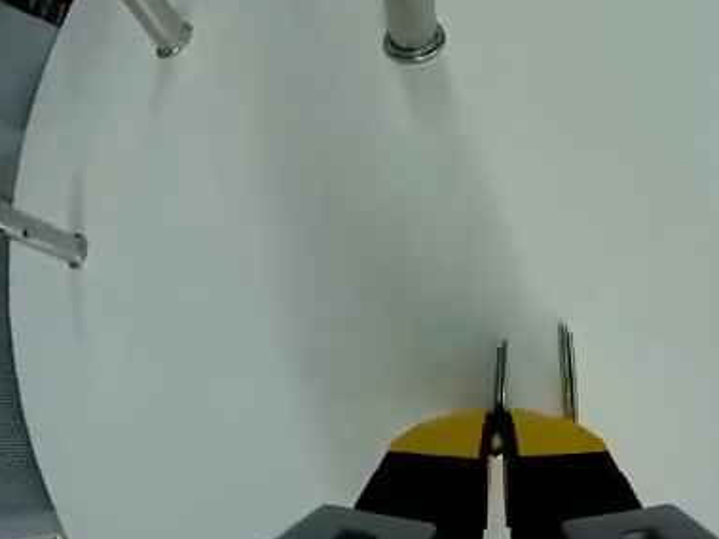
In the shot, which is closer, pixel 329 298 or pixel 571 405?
pixel 571 405

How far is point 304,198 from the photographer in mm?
151

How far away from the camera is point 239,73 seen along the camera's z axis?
0.175 meters

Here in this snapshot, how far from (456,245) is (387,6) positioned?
96mm

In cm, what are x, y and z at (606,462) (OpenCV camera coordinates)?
(5.2, 4.6, 7.1)

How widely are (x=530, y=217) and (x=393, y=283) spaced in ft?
0.173

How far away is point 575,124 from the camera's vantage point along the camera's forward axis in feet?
0.429

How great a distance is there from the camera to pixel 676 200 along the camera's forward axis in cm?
11.5

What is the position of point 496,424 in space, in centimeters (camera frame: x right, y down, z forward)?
(3.6, 4.5, 10.3)

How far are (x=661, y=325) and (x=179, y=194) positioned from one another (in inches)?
7.94

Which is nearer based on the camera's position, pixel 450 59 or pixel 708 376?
pixel 708 376

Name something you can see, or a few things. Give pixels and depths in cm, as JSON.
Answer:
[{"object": "thin cotter pin", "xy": [499, 374], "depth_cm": 12.2}]

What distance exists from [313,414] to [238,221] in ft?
0.257

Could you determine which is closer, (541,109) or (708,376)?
(708,376)

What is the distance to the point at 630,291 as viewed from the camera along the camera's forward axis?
11.5 centimetres

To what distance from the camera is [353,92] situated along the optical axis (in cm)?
15.6

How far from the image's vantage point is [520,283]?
0.412 feet

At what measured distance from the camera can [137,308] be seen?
163 millimetres
